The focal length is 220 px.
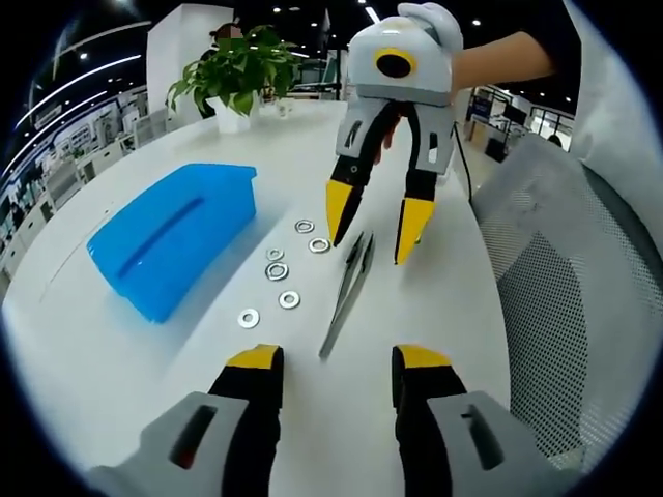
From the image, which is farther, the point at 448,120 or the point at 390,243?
the point at 390,243

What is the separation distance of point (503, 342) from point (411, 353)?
0.106 m

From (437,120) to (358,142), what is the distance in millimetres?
65

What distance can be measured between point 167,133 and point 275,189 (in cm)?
266.2

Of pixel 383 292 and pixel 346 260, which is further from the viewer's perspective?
pixel 346 260

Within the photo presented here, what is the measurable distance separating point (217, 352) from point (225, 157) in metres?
0.382

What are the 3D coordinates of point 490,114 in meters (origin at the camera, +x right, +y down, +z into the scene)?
(3.965, -3.450, 3.729)

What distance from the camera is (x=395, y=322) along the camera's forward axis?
0.470 ft

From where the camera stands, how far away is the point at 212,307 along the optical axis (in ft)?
0.461

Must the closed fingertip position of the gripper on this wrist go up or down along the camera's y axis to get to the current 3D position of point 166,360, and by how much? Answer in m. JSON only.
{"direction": "down", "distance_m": 0.019}

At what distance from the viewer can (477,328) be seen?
0.450ft

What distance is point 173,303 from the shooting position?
0.432 ft

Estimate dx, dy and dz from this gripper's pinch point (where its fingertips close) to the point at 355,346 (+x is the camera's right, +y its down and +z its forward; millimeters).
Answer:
(9, 4, 14)

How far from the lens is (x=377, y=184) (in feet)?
0.977

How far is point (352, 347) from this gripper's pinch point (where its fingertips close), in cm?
1.6

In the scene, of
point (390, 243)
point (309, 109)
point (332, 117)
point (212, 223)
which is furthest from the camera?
point (309, 109)

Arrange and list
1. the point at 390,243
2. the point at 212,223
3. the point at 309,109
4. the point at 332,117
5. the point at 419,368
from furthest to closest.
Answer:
the point at 309,109 → the point at 332,117 → the point at 390,243 → the point at 212,223 → the point at 419,368

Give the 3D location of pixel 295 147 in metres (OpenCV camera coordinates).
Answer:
(-0.082, -0.208, 0.409)

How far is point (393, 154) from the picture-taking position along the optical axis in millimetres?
414

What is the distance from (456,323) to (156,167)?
625mm

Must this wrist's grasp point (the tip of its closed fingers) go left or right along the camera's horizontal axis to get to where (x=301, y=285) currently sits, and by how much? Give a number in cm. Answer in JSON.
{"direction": "left", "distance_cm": 2.9}

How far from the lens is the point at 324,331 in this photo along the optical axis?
0.136m

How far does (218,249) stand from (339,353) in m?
0.136

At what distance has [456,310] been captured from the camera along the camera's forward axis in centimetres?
15.1

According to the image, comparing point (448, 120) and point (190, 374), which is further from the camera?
point (448, 120)

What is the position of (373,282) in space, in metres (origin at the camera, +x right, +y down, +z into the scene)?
(0.030, 0.026, 0.169)

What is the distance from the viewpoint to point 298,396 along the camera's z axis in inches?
4.06
